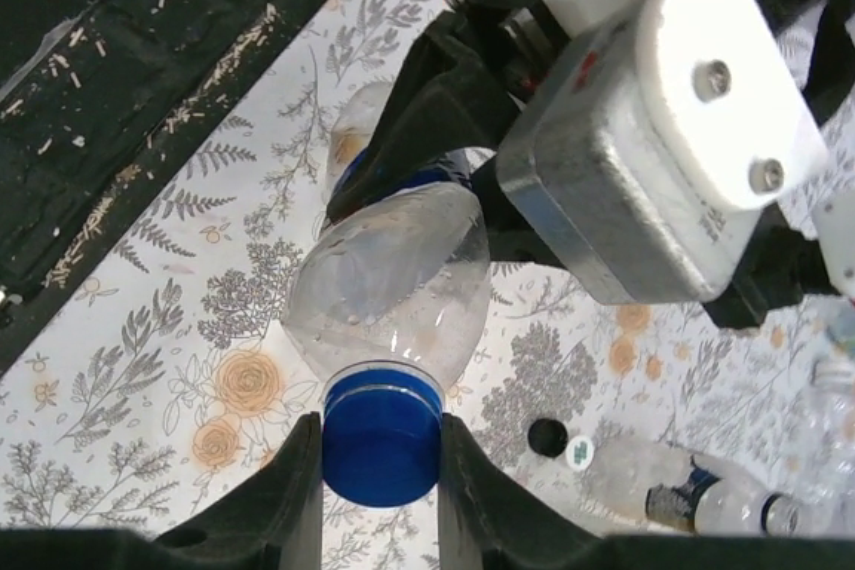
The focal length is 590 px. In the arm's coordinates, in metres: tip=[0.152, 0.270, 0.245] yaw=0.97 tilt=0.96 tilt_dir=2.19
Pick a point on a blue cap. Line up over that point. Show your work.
Blue cap: at (383, 410)
Going straight down, the gripper lands at: (387, 428)
Gap right in the picture ≈ -0.006 m
Gap up in the picture ≈ 0.005 m
Picture right, in the arm's axes = (cos(yaw), sin(yaw)) = (cos(0.97), sin(0.97)) = (0.565, 0.825)
Picture up, in the arm's axes = (-sin(yaw), cos(yaw)) = (-0.825, 0.565)
Move = gap right · picture right + gap up · picture up = -0.006 · (0.565, 0.825) + 0.005 · (-0.825, 0.565) = (-0.008, -0.002) m
Goal = tip + move = (0.152, 0.270) + (-0.008, -0.002) = (0.144, 0.268) m
Distance to move = √((-0.008)² + (-0.002)²) = 0.008 m
Lined up before moving (within 0.02 m)? 0.008 < 0.02, so yes
